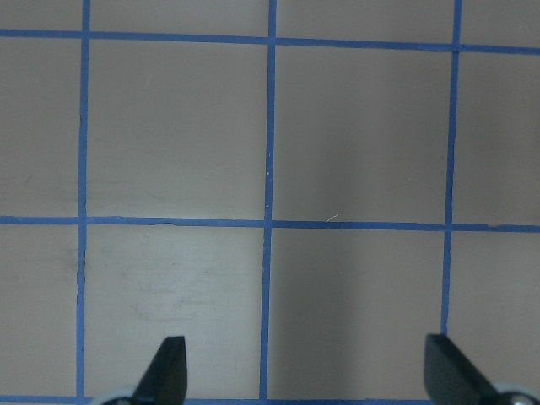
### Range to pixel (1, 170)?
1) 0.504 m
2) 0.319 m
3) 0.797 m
1)

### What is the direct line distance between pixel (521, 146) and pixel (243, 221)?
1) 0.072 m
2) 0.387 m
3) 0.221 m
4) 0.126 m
2)

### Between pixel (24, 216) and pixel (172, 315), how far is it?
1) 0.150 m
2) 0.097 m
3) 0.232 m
3)

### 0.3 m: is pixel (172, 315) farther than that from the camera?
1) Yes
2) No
1)

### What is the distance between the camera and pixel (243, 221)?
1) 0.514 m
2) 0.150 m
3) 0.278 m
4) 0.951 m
1)

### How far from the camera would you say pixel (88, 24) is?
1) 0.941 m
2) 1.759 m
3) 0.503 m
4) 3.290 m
3)

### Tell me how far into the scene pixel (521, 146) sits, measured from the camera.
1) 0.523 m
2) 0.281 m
1)

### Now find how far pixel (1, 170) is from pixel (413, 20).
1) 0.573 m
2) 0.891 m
1)

